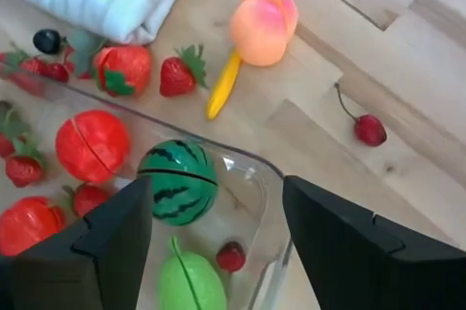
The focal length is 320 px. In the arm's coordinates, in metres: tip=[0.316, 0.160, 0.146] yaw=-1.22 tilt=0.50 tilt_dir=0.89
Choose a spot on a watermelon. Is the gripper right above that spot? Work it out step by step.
Watermelon: at (177, 180)
Where the gripper would land: (260, 168)
Gap right in the image ≈ -0.050 m
Gap up in the image ≈ -0.005 m
Image right, in the arm's axes = (cos(yaw), sin(yaw)) = (cos(-1.22), sin(-1.22)) = (0.344, -0.939)
Image up, in the arm's axes = (-sin(yaw), cos(yaw)) = (0.939, 0.344)
Move = gap right * image right + gap up * image up = -0.050 * (0.344, -0.939) + (-0.005) * (0.939, 0.344) = (-0.022, 0.045) m
Target = tip + move = (0.316, 0.160) + (-0.022, 0.045) = (0.294, 0.205) m
Length of the move = sqrt((-0.022)^2 + 0.045^2) = 0.050 m
Lined up (within 0.02 m)? 0.050 >= 0.02, so no
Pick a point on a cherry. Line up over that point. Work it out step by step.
Cherry: at (369, 129)
Where the gripper would land: (260, 168)
Gap right in the image ≈ 0.079 m
Gap up in the image ≈ 0.031 m
Image right, in the arm's axes = (cos(yaw), sin(yaw)) = (cos(-1.22), sin(-1.22)) = (0.344, -0.939)
Image up, in the arm's axes = (-sin(yaw), cos(yaw)) = (0.939, 0.344)
Move = gap right * image right + gap up * image up = 0.079 * (0.344, -0.939) + 0.031 * (0.939, 0.344) = (0.056, -0.064) m
Target = tip + move = (0.316, 0.160) + (0.056, -0.064) = (0.372, 0.096) m
Length of the move = sqrt(0.056^2 + (-0.064)^2) = 0.085 m
Already lined up (within 0.02 m)? 0.085 >= 0.02, so no
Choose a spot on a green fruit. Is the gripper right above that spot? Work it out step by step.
Green fruit: at (191, 286)
Where the gripper would land: (260, 168)
Gap right in the image ≈ -0.044 m
Gap up in the image ≈ -0.080 m
Image right, in the arm's axes = (cos(yaw), sin(yaw)) = (cos(-1.22), sin(-1.22)) = (0.344, -0.939)
Image up, in the arm's axes = (-sin(yaw), cos(yaw)) = (0.939, 0.344)
Move = gap right * image right + gap up * image up = -0.044 * (0.344, -0.939) + (-0.080) * (0.939, 0.344) = (-0.090, 0.014) m
Target = tip + move = (0.316, 0.160) + (-0.090, 0.014) = (0.226, 0.174) m
Length of the move = sqrt((-0.090)^2 + 0.014^2) = 0.091 m
Lined up (within 0.02 m)? 0.091 >= 0.02, so no
